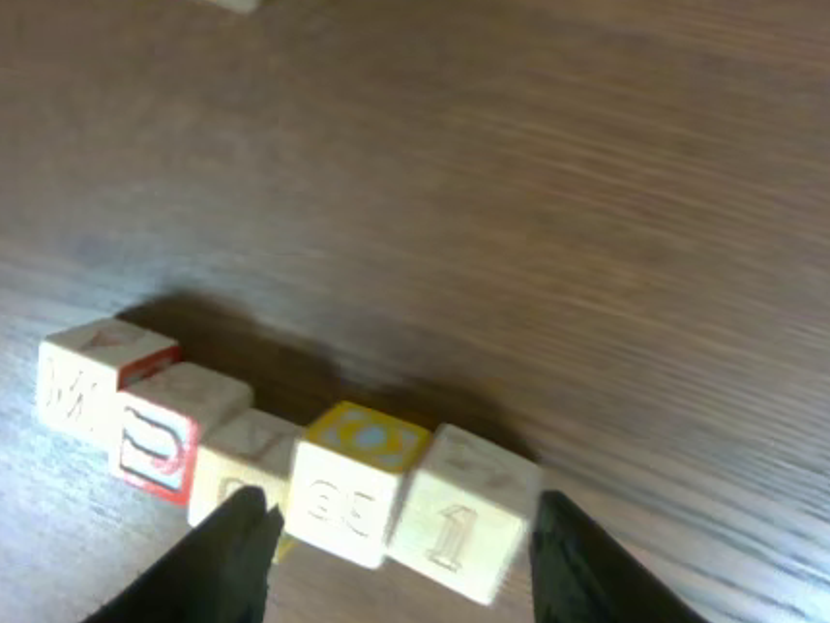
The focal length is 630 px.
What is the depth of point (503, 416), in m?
0.181
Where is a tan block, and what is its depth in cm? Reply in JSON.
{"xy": [469, 507], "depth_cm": 15.7}
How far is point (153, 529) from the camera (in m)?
0.234
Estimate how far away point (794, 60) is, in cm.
14.3
